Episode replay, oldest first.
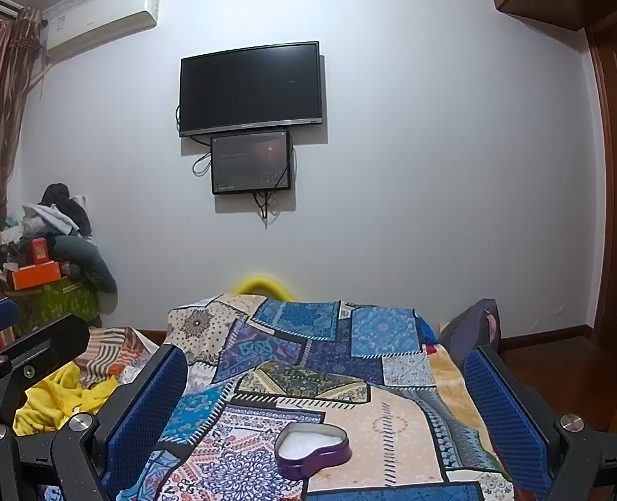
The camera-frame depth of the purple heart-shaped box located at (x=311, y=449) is 0.40 metres.
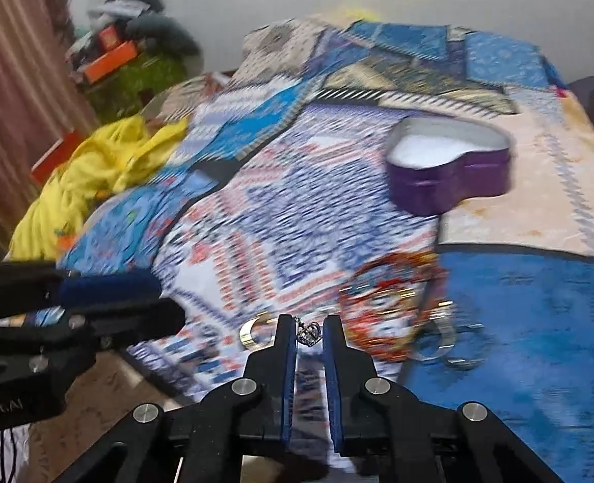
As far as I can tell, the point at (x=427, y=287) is 0.15 metres from the camera.
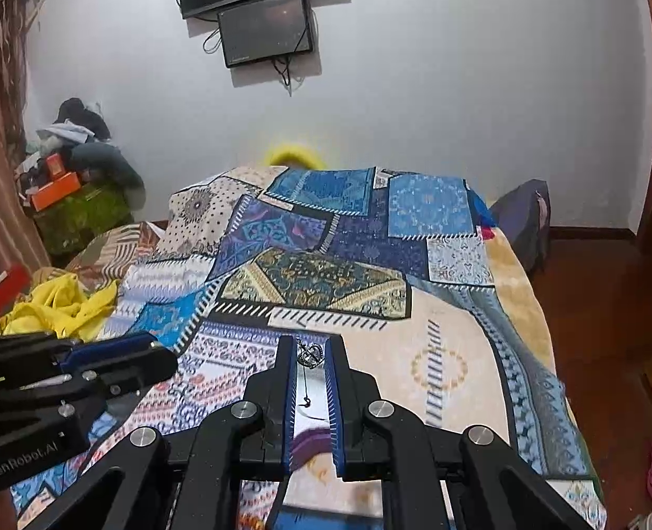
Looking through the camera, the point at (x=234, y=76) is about 1.25 metres away.
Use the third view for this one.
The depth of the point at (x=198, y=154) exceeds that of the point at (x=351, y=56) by 0.32 metres.
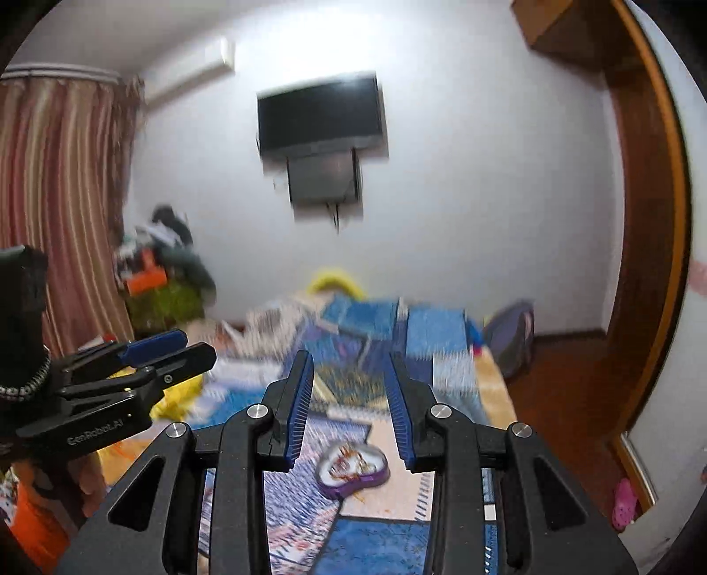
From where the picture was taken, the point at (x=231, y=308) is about 1.85 metres away.
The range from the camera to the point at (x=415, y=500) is 0.26 metres.
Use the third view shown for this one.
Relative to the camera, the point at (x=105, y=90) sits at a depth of 1.28 metres.
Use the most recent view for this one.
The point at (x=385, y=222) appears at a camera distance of 1.49 metres.
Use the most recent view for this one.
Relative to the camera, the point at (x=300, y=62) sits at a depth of 1.23 metres.
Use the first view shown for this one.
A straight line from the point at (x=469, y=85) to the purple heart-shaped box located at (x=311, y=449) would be 1.80 metres long.
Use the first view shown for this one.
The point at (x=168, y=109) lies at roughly 1.64 metres from the camera.
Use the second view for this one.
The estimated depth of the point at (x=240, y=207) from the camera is 0.22 metres.
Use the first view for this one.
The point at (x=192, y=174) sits 1.68 metres from the camera.
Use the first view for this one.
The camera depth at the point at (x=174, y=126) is 1.65 metres.
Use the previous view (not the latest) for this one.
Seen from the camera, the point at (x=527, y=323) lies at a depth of 0.44 metres.
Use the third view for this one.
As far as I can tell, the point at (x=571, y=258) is 1.34 metres from the camera.
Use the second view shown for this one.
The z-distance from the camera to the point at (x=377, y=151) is 0.27 metres.
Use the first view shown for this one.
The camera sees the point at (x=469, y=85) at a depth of 1.53 metres.
